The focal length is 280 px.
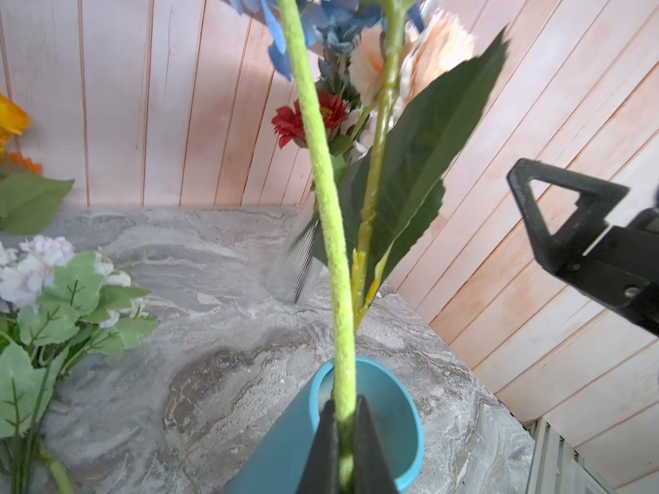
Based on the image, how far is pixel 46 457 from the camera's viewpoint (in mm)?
239

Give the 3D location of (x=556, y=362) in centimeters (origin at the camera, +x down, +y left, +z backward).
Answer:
(22.0, -46.1, -52.9)

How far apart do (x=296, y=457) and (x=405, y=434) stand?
6.4 cm

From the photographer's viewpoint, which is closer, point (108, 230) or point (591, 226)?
point (591, 226)

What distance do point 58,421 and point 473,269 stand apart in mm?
692

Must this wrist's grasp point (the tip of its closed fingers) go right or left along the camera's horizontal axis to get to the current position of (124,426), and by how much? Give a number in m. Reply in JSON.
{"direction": "left", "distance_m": 0.205}

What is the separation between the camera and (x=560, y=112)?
0.497 m

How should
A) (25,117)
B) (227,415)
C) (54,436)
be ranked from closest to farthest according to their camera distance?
(54,436)
(227,415)
(25,117)

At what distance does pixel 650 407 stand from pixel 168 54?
0.969 m

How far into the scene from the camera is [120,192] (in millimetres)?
514

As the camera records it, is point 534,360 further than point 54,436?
Yes

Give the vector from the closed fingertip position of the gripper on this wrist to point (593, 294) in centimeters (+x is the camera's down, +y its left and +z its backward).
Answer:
(-2.6, -16.1, -7.0)

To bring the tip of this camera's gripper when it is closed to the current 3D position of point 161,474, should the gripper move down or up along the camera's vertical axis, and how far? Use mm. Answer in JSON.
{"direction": "down", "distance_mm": 146}

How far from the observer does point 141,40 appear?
41.9 cm

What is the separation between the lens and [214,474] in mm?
277

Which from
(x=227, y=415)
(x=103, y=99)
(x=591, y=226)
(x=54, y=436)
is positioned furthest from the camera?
(x=103, y=99)

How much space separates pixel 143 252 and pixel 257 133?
1.048 ft

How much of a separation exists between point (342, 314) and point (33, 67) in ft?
1.726

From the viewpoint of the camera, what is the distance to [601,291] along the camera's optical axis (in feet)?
0.525

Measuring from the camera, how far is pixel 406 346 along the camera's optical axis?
0.536m

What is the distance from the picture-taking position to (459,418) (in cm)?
45.5

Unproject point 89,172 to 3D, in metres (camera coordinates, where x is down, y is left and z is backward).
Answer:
(-0.111, 0.384, -0.470)

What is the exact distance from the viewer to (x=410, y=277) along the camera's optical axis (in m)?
0.731

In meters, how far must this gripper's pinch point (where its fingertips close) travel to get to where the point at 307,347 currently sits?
0.359

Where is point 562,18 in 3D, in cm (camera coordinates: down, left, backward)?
(-38.3, -42.0, -48.5)

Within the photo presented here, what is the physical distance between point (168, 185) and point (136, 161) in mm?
68

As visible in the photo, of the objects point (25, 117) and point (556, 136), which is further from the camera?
point (556, 136)
